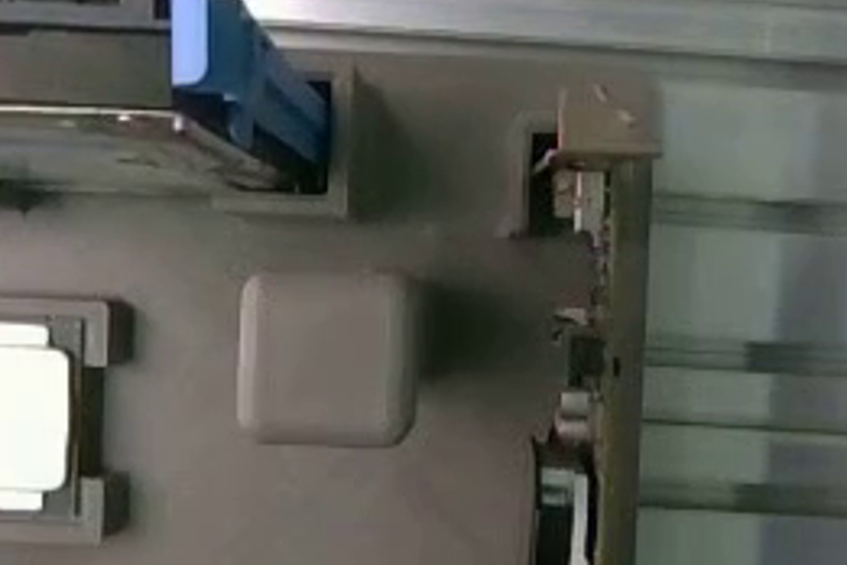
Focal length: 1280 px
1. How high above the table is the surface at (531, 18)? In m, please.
It's 0.000 m up.
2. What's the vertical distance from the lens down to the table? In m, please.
The camera is at 0.358 m.
